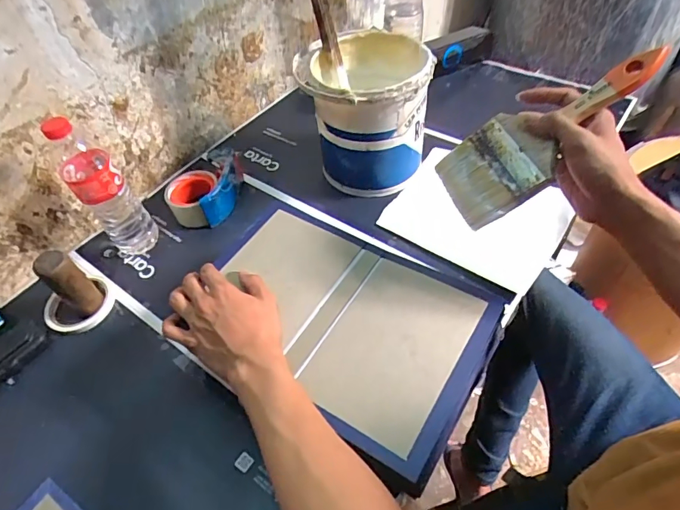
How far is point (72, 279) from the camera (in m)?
0.574
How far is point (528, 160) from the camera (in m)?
0.421
